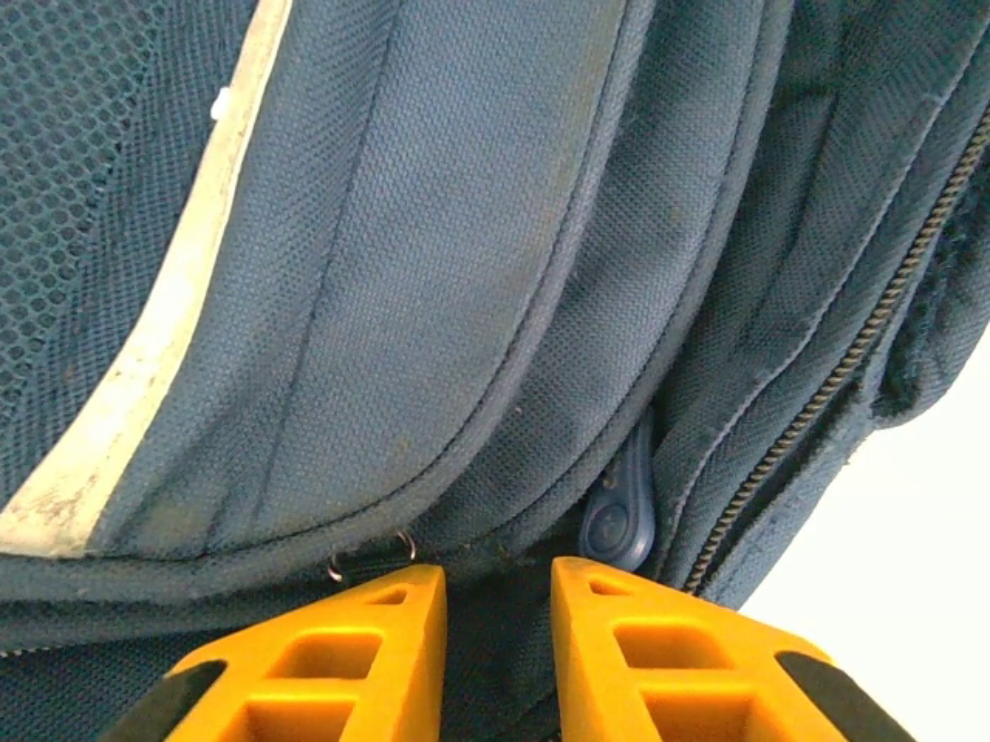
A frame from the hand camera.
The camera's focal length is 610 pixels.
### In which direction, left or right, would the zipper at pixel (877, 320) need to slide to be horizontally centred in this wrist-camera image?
left

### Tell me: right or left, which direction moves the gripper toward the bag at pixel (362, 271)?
left

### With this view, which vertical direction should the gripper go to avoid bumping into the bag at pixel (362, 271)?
down

